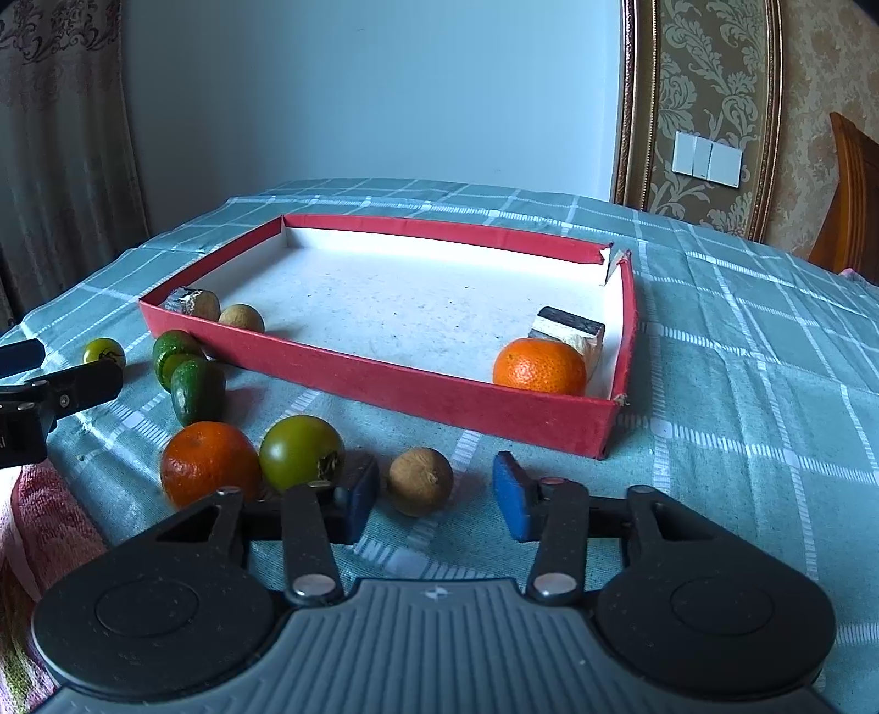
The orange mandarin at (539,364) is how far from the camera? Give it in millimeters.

170 millimeters.

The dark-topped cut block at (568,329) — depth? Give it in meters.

0.20 meters.

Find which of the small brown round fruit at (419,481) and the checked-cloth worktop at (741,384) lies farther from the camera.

The checked-cloth worktop.

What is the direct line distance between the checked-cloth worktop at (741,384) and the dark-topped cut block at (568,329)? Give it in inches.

5 inches.

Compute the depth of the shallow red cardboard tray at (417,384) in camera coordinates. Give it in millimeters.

180 millimeters.

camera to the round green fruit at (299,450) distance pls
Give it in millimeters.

144 millimeters.

